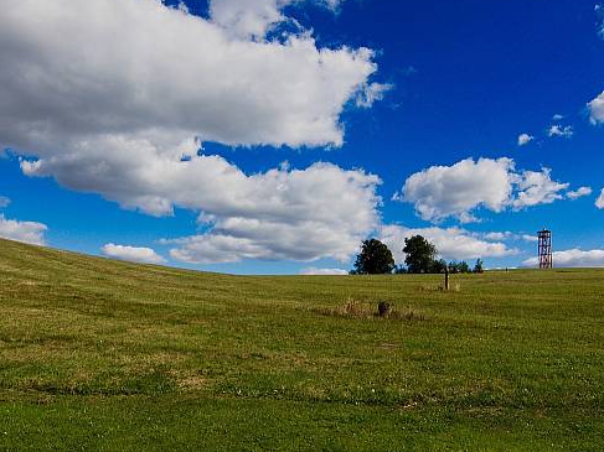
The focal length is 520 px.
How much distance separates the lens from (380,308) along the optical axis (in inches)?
1482

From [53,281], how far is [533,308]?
4313 cm

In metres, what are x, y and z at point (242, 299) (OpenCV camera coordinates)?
(-5.65, 7.14, 49.74)

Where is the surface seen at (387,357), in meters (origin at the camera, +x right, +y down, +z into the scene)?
(4.30, 6.62, 25.26)

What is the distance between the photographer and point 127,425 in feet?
52.6

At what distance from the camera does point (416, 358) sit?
24.8 metres

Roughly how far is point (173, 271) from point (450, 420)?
6786 centimetres

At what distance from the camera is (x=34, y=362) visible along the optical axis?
76.2 feet

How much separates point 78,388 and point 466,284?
6540cm

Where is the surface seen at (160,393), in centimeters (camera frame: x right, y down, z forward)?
(-540, 647, 1986)

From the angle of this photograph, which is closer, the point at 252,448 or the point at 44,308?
the point at 252,448

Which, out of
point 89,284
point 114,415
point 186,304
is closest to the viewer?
point 114,415

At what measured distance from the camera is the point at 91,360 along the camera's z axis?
931 inches

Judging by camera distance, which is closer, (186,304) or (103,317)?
(103,317)

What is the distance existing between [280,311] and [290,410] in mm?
23257

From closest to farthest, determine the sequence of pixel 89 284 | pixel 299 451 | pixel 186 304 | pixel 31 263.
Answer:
pixel 299 451 → pixel 186 304 → pixel 89 284 → pixel 31 263

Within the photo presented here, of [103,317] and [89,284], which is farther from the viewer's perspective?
[89,284]

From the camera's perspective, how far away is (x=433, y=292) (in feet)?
193

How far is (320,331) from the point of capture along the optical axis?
106 feet

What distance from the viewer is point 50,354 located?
24428 mm

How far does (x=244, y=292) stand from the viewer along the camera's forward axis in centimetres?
5663

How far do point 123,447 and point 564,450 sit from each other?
12.2m

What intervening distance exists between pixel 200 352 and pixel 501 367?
1453cm
